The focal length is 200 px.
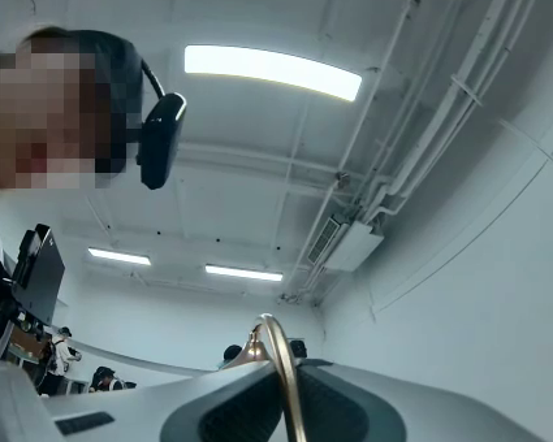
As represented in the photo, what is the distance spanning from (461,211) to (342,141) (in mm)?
1436

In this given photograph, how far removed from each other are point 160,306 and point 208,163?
294.6cm

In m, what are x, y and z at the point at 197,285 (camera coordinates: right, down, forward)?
(-1.613, 1.248, 3.670)

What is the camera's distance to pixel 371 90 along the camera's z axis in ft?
4.36

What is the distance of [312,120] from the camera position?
6.708 feet

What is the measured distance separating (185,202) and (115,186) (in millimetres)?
1115

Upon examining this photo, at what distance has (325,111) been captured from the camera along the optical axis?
1.96 meters

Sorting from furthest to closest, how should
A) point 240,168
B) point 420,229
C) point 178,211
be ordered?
1. point 178,211
2. point 240,168
3. point 420,229

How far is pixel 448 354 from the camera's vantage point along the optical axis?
1.11 m

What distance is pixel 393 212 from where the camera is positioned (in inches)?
74.06

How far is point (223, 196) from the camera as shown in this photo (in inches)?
105.29

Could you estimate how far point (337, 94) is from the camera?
1.25 meters

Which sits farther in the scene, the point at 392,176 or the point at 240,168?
the point at 240,168

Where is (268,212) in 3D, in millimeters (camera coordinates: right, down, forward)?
(-112, -123, 2837)

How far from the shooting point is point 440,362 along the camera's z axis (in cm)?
114.9

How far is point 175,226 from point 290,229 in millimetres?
1868

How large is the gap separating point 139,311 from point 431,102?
5504 mm

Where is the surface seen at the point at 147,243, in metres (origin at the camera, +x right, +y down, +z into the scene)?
(-2.284, 0.330, 3.167)

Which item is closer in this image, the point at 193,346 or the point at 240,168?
the point at 240,168

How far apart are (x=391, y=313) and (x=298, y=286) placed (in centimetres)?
206.8

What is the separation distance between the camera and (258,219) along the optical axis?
2.92 meters

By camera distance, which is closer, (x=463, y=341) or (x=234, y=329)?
(x=463, y=341)

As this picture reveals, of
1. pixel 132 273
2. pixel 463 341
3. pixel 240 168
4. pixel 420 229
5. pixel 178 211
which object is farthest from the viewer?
pixel 132 273
